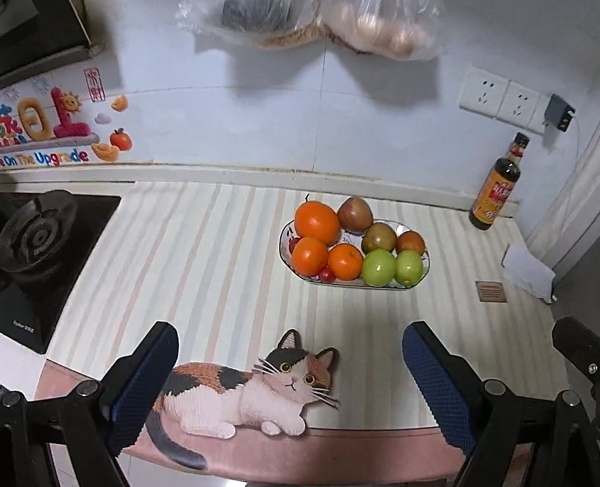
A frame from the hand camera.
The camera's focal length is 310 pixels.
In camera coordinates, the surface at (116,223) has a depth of 23.2 inches.
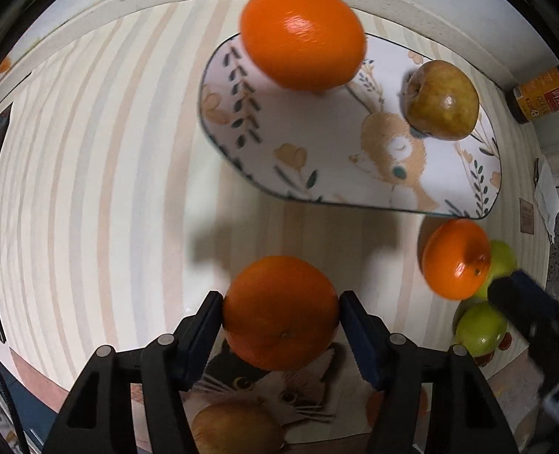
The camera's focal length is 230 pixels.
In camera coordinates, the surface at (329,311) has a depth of 4.1 inches.
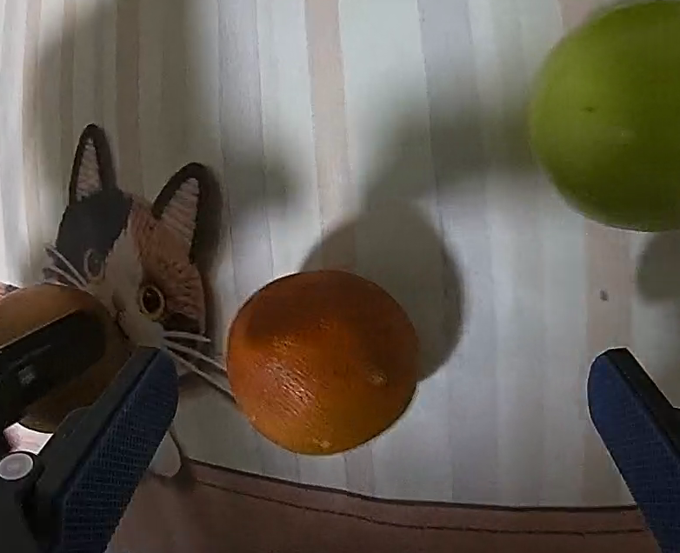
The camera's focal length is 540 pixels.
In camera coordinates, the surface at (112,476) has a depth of 3.4 inches.
